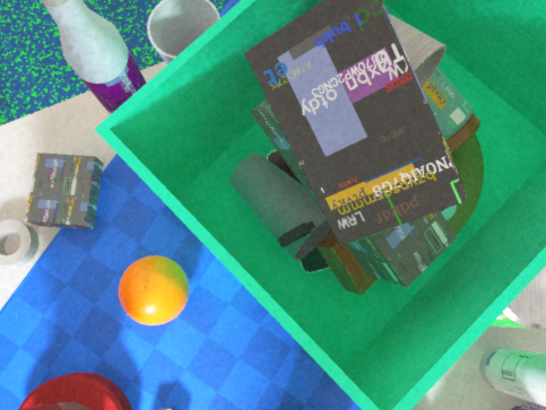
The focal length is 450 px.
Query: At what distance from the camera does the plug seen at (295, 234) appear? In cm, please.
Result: 44.1 centimetres.
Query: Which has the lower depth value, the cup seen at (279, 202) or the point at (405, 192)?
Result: The point at (405, 192).
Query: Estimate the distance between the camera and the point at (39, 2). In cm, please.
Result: 155.8 centimetres.
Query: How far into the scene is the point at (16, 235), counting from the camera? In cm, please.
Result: 54.5 centimetres.
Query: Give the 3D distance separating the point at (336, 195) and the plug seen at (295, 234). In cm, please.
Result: 11.4 centimetres.
